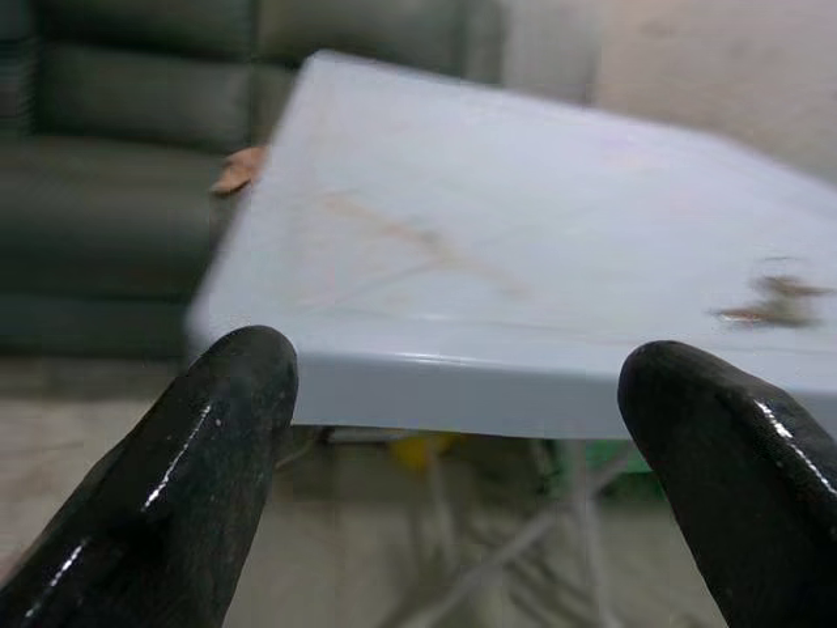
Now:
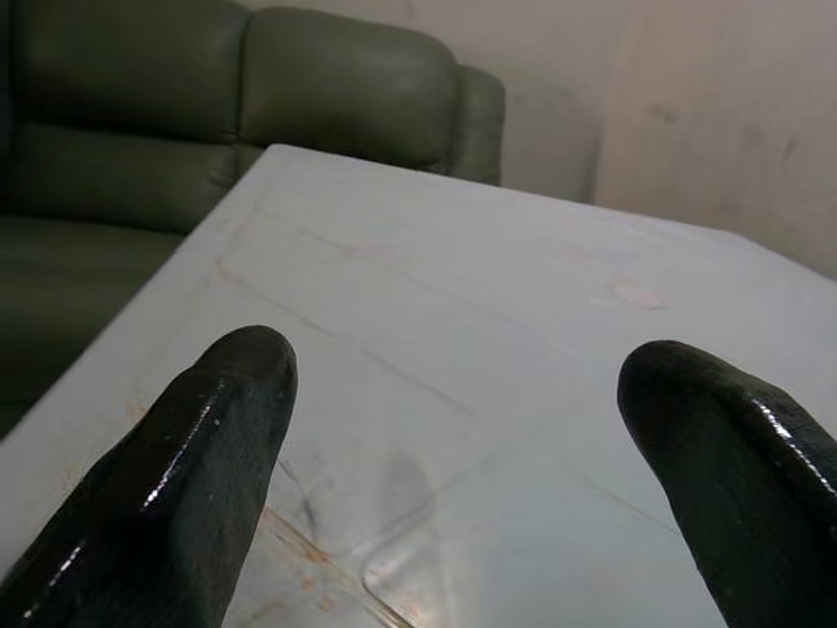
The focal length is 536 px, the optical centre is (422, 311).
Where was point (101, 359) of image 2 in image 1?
[269, 179]
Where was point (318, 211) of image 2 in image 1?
[367, 105]
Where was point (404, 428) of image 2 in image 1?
[469, 224]
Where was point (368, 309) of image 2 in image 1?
[426, 166]
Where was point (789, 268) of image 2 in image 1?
[754, 160]
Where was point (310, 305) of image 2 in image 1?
[386, 162]
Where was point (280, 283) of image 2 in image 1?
[359, 148]
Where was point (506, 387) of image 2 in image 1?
[531, 211]
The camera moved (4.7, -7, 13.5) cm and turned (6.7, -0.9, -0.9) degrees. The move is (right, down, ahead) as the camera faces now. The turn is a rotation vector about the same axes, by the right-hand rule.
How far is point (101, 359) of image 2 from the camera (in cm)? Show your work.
Match in image 1: (269, 179)
Lens distortion: small
Without the rotation = (269, 179) rotated by (-6.7, 0.9, 0.9) degrees = (283, 242)
Parallax in x = 283 - 101 = 182 px
Pixels from centre = 283 - 422 = -139 px
Depth = (focal length * move right - pixels from centre * move ahead) / parallax = (536 * 4.7 - (-139) * 13.5) / 182 = (2519.2 - (-1876.5)) / 182 = 4395.7 / 182 = 24.2 cm
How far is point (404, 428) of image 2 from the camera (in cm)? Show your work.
Match in image 1: (469, 224)
Lens distortion: small
Without the rotation = (469, 224) rotated by (-6.7, 0.9, 0.9) degrees = (478, 288)
Parallax in y = 288 - 428 = -140 px
Pixels from centre = 288 - 311 = -23 px
Depth = (focal length * move down - pixels from centre * move ahead) / parallax = (536 * (-7) - (-23) * 13.5) / (-140) = (-3752 - (-310.5)) / (-140) = -3441.5 / (-140) = 24.6 cm
